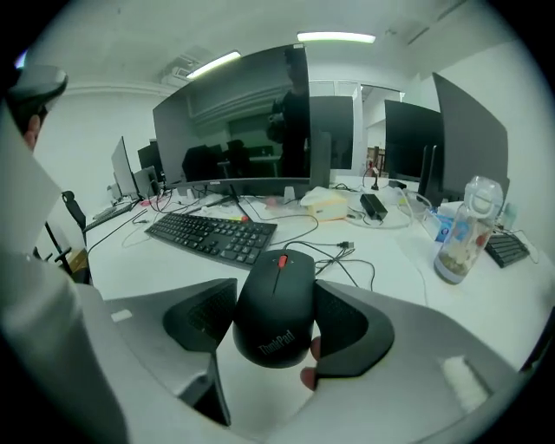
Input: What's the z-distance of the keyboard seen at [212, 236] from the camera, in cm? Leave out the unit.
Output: 27.9
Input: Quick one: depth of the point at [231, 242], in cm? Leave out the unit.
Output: 25.8
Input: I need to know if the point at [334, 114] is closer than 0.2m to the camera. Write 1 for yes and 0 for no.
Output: 0
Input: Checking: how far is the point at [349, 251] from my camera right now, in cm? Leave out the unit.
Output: 24.4
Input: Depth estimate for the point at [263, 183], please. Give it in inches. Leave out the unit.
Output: 14.6
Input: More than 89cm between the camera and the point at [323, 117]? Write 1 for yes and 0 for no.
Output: 0
